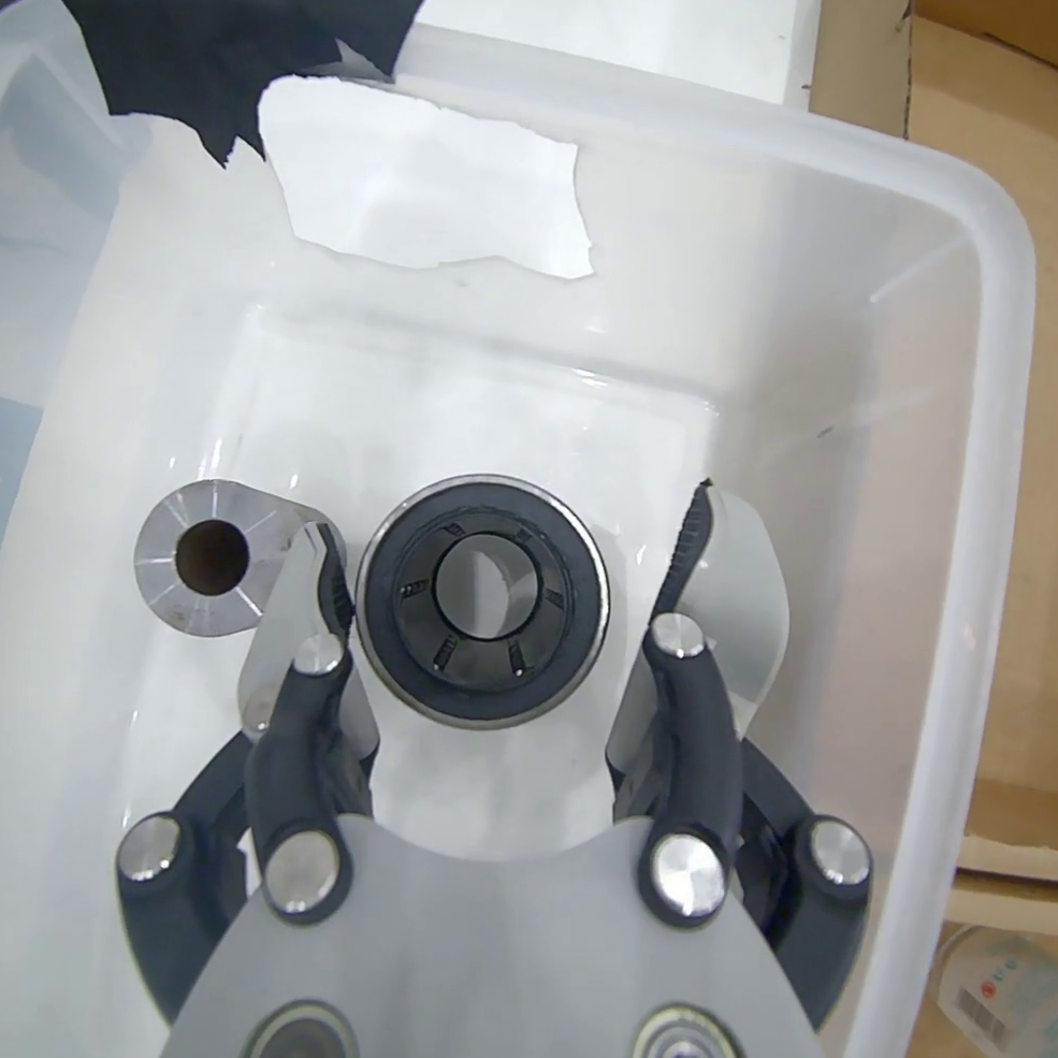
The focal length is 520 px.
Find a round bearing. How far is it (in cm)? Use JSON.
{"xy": [419, 645], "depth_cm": 10.4}
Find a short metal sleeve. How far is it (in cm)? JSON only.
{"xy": [158, 594], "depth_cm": 12.0}
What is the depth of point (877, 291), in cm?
10.8
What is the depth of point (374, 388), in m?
0.177
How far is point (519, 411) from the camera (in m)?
0.178
